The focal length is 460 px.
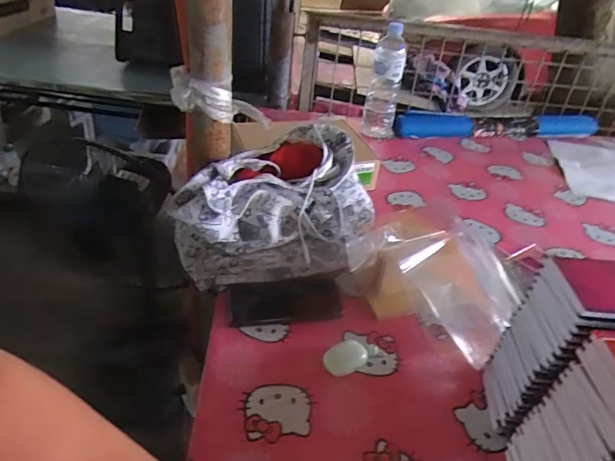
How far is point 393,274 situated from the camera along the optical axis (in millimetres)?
684

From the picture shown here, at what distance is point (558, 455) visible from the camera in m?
0.443

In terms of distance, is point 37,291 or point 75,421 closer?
point 75,421

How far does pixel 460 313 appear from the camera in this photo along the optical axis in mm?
721

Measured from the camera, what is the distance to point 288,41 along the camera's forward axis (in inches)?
49.51

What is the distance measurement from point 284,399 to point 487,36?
1090mm

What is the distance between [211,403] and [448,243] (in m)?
0.408

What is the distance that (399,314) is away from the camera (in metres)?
0.687

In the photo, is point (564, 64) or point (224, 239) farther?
point (564, 64)

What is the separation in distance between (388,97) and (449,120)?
7.40 inches

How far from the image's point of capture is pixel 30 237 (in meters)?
1.798

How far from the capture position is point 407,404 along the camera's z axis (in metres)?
0.575

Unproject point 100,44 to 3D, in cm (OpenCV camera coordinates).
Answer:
(-80.8, -72.7, 181.3)

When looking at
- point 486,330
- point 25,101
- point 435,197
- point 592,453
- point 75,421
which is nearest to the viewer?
point 75,421

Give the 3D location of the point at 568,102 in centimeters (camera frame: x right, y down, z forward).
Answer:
(74.0, -36.2, 131.4)

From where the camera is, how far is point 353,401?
0.572 meters

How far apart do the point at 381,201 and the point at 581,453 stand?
0.607 m

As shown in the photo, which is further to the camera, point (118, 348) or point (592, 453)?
point (118, 348)

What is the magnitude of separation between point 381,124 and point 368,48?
0.484 m

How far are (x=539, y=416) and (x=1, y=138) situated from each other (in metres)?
2.407

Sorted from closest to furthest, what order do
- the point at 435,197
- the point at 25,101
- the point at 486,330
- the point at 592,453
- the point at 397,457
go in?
1. the point at 592,453
2. the point at 397,457
3. the point at 486,330
4. the point at 435,197
5. the point at 25,101

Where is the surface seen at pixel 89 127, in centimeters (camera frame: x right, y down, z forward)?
(-88.0, -41.8, 187.4)

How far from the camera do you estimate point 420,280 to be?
681mm
